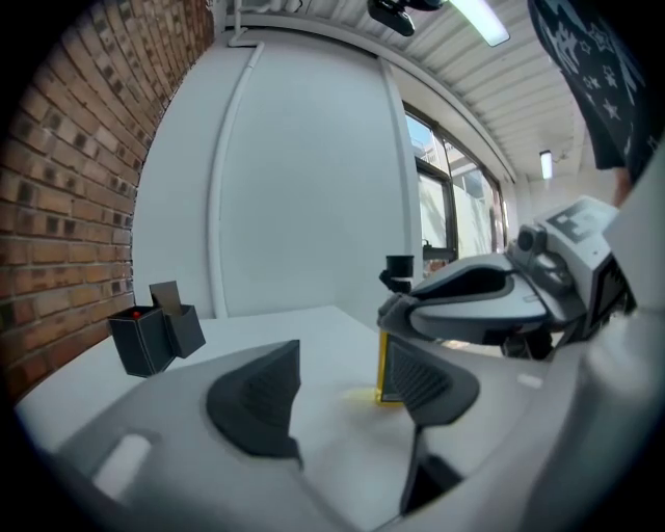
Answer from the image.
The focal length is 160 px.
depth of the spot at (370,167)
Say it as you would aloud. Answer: Twenty-seven inches
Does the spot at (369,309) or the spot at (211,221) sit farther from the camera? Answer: The spot at (369,309)
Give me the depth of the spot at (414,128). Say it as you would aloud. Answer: Forty-seven inches
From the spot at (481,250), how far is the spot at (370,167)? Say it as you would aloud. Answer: Eighty-seven inches
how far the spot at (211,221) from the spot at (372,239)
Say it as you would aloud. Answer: Twenty-six inches
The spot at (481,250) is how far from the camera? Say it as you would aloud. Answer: Seventy inches
